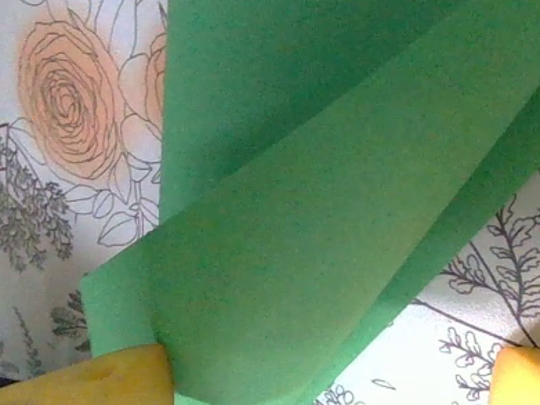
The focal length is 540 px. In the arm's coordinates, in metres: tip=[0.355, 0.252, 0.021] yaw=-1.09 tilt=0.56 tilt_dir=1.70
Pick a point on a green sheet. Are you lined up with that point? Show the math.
Green sheet: pixel (380, 64)
Where the gripper would land: (361, 347)
Offset right in the picture ≈ 0.004 m
Offset up in the picture ≈ 0.052 m
Picture right, in the arm's axes = (cos(yaw), sin(yaw)) = (cos(-1.09), sin(-1.09)) = (0.462, -0.887)
Picture up, in the arm's axes = (-sin(yaw), cos(yaw)) = (0.887, 0.462)
Move = offset right * picture right + offset up * picture up = 0.004 * (0.462, -0.887) + 0.052 * (0.887, 0.462) = (0.048, 0.020) m
Target = tip + move = (0.355, 0.252) + (0.048, 0.020) = (0.403, 0.272) m
Distance to move = sqrt(0.048^2 + 0.020^2) = 0.052 m
Lined up (within 0.02 m)? 0.052 >= 0.02, so no
